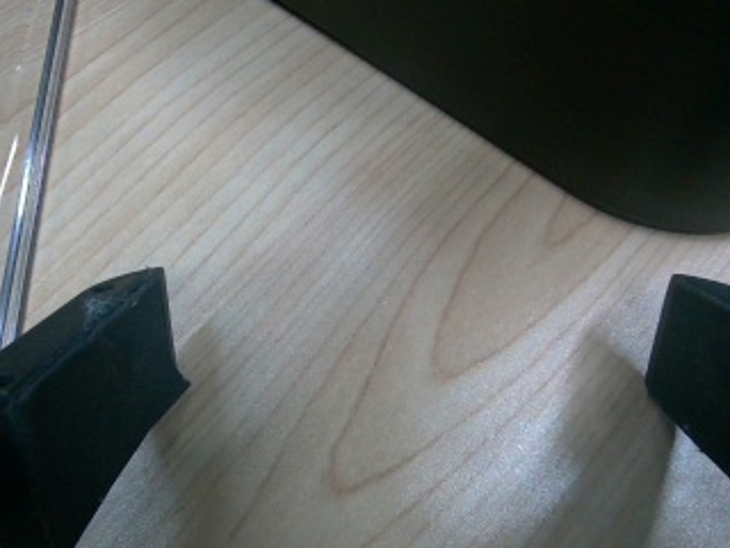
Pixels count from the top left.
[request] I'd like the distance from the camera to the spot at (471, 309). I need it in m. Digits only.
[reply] 0.102
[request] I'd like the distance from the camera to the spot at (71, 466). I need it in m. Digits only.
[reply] 0.062
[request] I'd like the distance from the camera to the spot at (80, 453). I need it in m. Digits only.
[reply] 0.064
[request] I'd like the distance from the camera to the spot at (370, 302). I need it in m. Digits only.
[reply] 0.102
